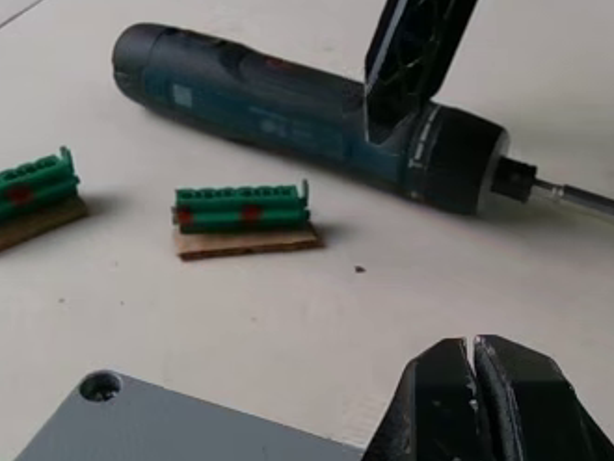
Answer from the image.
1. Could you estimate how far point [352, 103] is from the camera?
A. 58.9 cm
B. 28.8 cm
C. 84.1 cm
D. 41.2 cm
B
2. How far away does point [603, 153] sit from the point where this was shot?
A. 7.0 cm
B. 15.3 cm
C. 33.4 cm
C
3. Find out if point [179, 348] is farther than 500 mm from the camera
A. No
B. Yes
A
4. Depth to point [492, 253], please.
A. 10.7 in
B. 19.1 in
A
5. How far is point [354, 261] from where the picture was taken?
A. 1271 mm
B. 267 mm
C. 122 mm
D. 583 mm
B
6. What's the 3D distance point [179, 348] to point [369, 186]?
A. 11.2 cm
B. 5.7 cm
A
